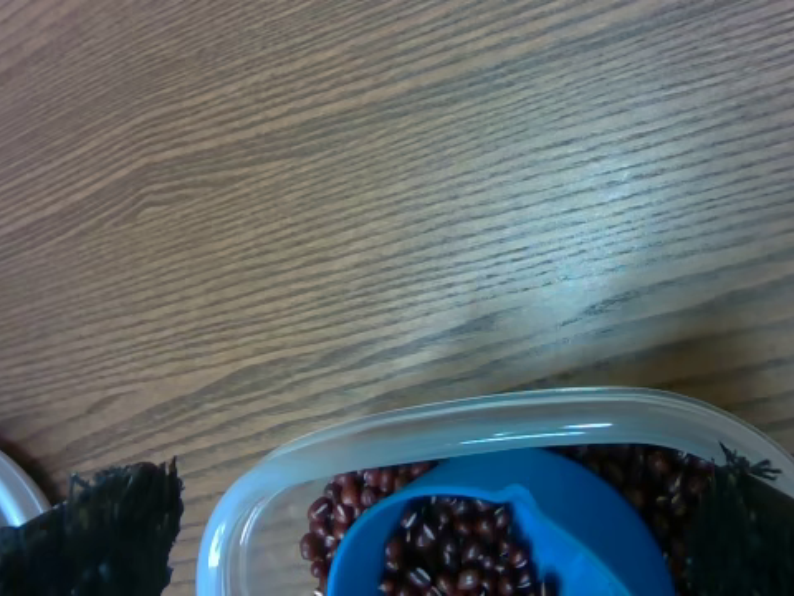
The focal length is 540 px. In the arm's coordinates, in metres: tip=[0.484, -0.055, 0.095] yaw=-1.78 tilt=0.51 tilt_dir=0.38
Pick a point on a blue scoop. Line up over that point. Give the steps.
Blue scoop: at (583, 514)
Where the gripper would land: (483, 448)
Gap right in the picture ≈ 0.022 m
Gap up in the picture ≈ -0.013 m
Picture right, in the arm's axes = (cos(yaw), sin(yaw)) = (cos(-1.78), sin(-1.78)) = (-0.208, -0.978)
Picture up, in the arm's axes = (-sin(yaw), cos(yaw)) = (0.978, -0.208)
Move = gap right * picture right + gap up * picture up = 0.022 * (-0.208, -0.978) + (-0.013) * (0.978, -0.208) = (-0.017, -0.019) m
Target = tip + move = (0.484, -0.055) + (-0.017, -0.019) = (0.467, -0.074) m
Length of the move = sqrt((-0.017)^2 + (-0.019)^2) = 0.025 m
Lined up to begin with (within 0.02 m)? 0.025 >= 0.02, so no
